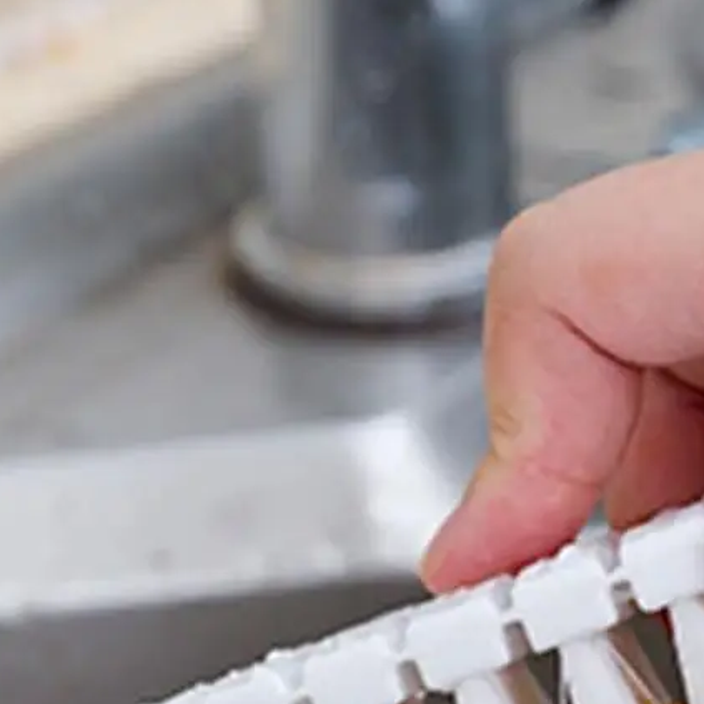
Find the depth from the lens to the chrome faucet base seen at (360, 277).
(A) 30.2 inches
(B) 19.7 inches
A
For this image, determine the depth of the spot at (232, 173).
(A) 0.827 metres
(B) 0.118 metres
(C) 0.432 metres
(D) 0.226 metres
A
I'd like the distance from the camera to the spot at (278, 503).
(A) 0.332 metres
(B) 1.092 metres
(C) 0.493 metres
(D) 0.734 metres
D
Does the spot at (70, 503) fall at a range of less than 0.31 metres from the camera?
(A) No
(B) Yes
A
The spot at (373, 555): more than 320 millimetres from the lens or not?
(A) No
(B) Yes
B
